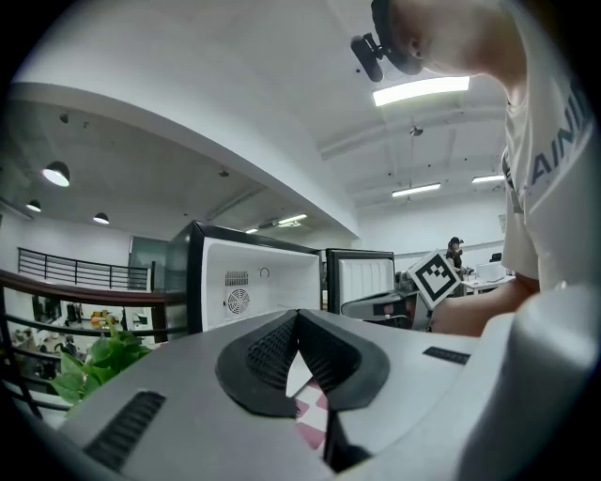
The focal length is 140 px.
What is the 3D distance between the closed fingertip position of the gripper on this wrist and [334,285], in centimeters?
37.3

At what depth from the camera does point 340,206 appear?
3298 mm

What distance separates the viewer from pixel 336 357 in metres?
0.064

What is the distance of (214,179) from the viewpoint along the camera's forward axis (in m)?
2.668

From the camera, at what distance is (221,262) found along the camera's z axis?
15.99 inches

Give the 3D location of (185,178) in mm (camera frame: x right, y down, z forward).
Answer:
(-2391, -1327, 2440)

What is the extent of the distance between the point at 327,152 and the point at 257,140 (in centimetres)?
180.8

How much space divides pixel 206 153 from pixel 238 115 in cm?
59.2

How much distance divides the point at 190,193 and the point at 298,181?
9.545ft

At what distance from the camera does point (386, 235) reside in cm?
407.5

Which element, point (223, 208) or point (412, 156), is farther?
point (223, 208)

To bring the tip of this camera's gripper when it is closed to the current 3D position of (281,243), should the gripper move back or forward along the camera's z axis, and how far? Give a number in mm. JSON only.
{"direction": "forward", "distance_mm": 231}

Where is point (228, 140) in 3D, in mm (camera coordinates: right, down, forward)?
(-620, -912, 1057)

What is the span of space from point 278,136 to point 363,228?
12.698 ft

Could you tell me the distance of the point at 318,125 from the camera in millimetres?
2131

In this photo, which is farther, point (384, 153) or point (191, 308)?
point (384, 153)

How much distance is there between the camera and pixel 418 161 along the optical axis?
2409mm

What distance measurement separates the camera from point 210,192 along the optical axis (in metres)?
3.065

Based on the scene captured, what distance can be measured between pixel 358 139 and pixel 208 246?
124.01 inches

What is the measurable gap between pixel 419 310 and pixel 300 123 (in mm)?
2986

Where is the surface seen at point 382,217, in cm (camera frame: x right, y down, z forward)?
(280.1, -76.3, 420.9)

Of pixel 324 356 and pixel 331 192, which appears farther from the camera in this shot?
pixel 331 192

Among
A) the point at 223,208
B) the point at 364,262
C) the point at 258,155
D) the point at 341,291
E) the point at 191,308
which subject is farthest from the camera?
the point at 223,208

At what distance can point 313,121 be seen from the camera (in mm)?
2057

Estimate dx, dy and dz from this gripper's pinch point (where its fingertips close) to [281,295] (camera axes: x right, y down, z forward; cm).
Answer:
(-7.2, 16.7, 43.8)

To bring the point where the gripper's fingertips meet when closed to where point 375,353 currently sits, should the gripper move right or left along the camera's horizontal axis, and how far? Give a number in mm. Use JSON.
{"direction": "right", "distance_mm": 26}

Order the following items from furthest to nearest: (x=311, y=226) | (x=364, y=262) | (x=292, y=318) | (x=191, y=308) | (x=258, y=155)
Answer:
(x=311, y=226) → (x=258, y=155) → (x=364, y=262) → (x=191, y=308) → (x=292, y=318)
